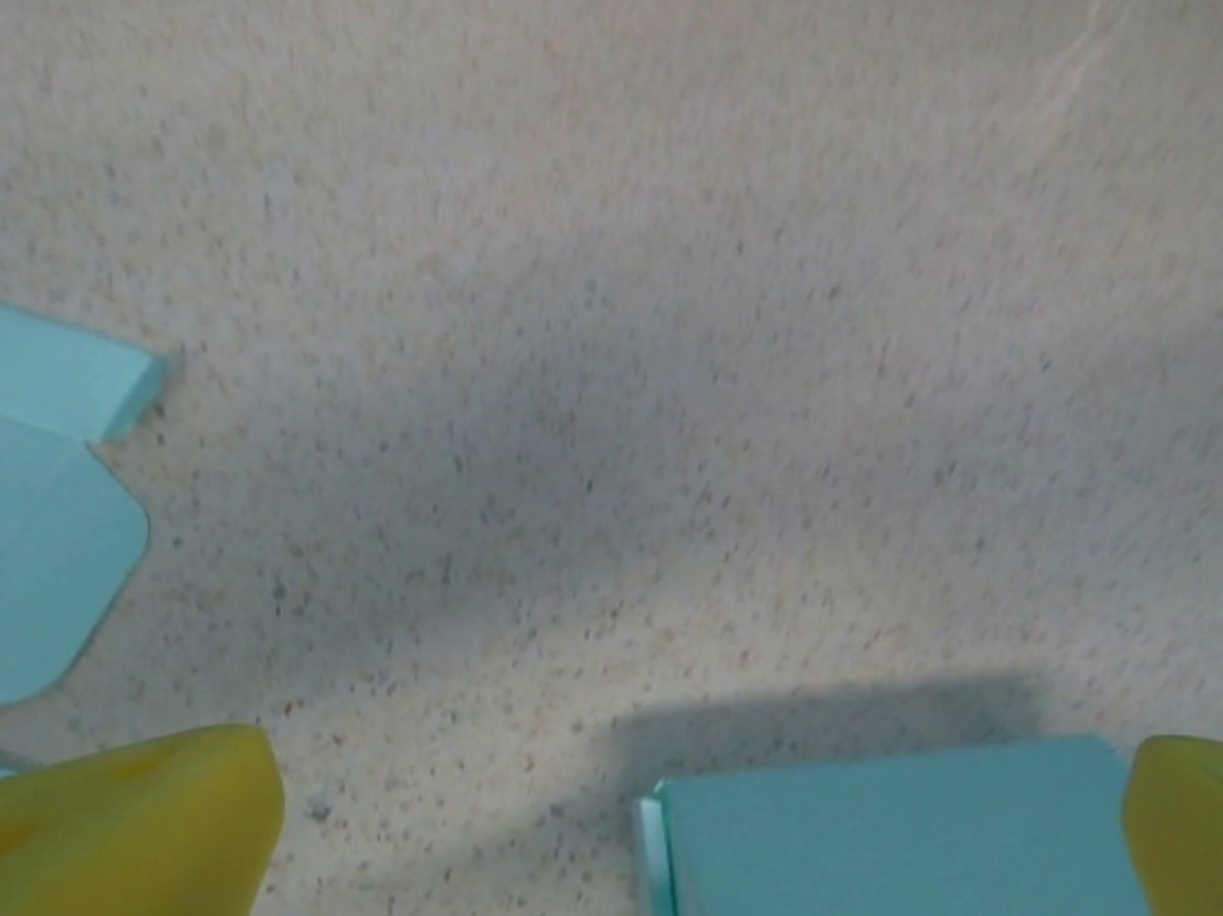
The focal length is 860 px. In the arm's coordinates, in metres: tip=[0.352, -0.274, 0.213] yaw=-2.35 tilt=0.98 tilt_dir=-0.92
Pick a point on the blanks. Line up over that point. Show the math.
Blanks: at (49, 515)
Spot straight below the gripper: (572, 868)
Offset right in the image ~ -0.182 m
Offset up in the image ~ 0.103 m
Image right, in the arm's axes = (cos(yaw), sin(yaw)) = (cos(-2.35), sin(-2.35)) = (-0.703, -0.711)
Image up, in the arm's axes = (-sin(yaw), cos(yaw)) = (0.711, -0.703)
Move = offset right * image right + offset up * image up = -0.182 * (-0.703, -0.711) + 0.103 * (0.711, -0.703) = (0.201, 0.057) m
Goal = tip + move = (0.352, -0.274) + (0.201, 0.057) = (0.553, -0.217) m
Length of the move = sqrt(0.201**2 + 0.057**2) = 0.209 m
Lined up before the move (within 0.02 m)? 0.209 >= 0.02, so no
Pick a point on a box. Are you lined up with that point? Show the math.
Box: at (910, 870)
Spot straight below the gripper: (572, 868)
Offset right in the image ~ 0.081 m
Offset up in the image ~ -0.003 m
Image right, in the arm's axes = (cos(yaw), sin(yaw)) = (cos(-2.35), sin(-2.35)) = (-0.703, -0.711)
Image up, in the arm's axes = (-sin(yaw), cos(yaw)) = (0.711, -0.703)
Move = offset right * image right + offset up * image up = 0.081 * (-0.703, -0.711) + (-0.003) * (0.711, -0.703) = (-0.059, -0.055) m
Goal = tip + move = (0.352, -0.274) + (-0.059, -0.055) = (0.293, -0.329) m
Length of the move = sqrt((-0.059)**2 + (-0.055)**2) = 0.081 m
Lined up (within 0.02 m)? 0.081 >= 0.02, so no
